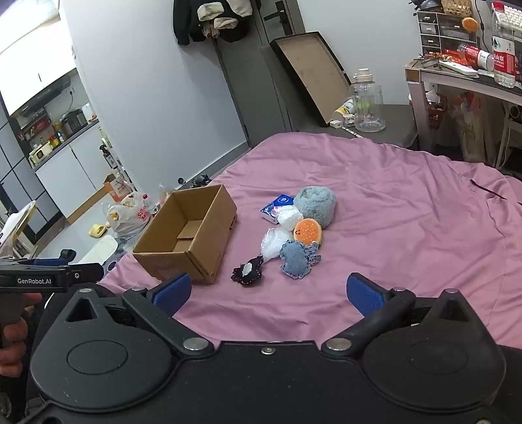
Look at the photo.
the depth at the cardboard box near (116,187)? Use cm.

173.0

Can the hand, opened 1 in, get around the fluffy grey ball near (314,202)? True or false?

false

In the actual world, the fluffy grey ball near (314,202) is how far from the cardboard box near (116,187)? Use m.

1.867

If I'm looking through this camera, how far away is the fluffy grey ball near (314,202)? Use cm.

43.8

